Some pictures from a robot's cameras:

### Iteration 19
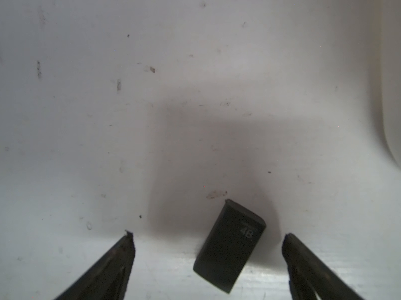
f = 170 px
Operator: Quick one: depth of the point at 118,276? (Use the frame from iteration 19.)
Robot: ~8.4 cm

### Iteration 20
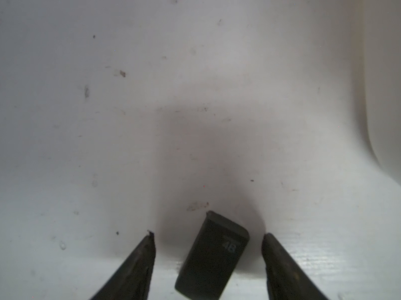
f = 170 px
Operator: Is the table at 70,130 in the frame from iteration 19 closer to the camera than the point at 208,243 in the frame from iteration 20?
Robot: no
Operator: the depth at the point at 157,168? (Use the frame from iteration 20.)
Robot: ~10.2 cm
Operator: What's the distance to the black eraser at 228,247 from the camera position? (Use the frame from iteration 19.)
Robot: ~9.8 cm
